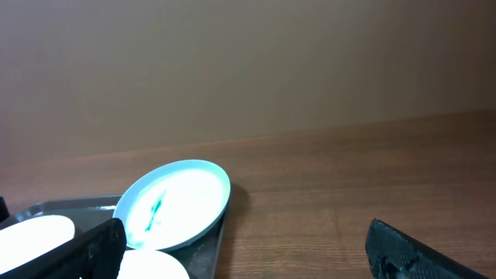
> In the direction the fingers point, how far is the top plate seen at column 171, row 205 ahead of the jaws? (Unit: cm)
About 24.9 cm along the axis.
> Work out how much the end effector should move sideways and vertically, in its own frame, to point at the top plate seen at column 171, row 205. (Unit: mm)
The gripper should go 121 mm left and 194 mm down.
